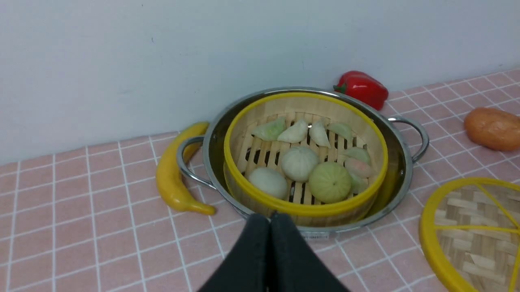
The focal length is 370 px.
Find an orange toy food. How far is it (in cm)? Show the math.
Pixel: (493, 128)
Edge pixels: (490, 149), (493, 108)
Size in the image = √((493 - 490)² + (149 - 108)²) = 41 px
Actual size ≈ 6.7 cm
Depth = focal length × actual size / size in the image = 370 × 6.7 / 41 = 60.5 cm
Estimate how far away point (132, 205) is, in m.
0.497
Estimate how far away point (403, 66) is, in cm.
69.8
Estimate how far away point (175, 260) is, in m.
0.441
